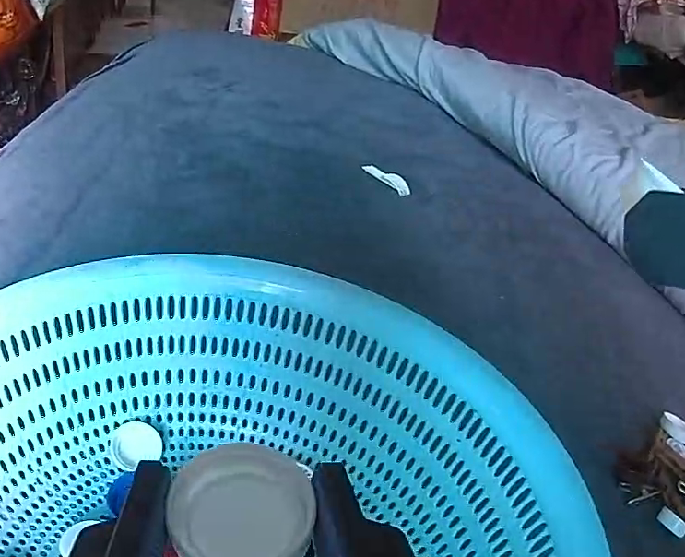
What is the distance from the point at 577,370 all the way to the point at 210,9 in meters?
3.692

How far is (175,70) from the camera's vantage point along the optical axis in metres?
0.903

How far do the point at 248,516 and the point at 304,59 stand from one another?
3.599 ft

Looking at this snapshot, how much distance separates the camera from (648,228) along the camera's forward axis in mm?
104

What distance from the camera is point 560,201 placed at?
31.47 inches

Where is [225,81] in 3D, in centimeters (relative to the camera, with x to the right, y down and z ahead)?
(-18.6, -33.5, 89.6)

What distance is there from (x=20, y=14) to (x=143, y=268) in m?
1.482

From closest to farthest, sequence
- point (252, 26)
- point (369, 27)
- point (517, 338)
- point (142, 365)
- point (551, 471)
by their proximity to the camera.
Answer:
point (551, 471) → point (142, 365) → point (517, 338) → point (369, 27) → point (252, 26)

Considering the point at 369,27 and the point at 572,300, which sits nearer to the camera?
the point at 572,300

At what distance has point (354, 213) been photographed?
631mm

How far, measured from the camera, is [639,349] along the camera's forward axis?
56.4 cm

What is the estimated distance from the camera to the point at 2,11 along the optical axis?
1197 mm

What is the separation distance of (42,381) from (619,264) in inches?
27.33

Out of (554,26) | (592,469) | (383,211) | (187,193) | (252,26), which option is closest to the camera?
(592,469)

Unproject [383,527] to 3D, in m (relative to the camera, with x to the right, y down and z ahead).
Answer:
(0.008, 0.044, 0.094)

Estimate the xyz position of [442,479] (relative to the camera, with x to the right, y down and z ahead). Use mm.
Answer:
(59, 110, 298)

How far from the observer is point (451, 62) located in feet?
3.117

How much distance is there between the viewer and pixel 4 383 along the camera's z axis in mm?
259

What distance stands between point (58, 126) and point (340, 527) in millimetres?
729

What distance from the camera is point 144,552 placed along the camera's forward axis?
82mm

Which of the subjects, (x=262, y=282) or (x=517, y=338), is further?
(x=517, y=338)

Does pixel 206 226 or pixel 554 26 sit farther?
pixel 554 26

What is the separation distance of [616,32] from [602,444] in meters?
1.563
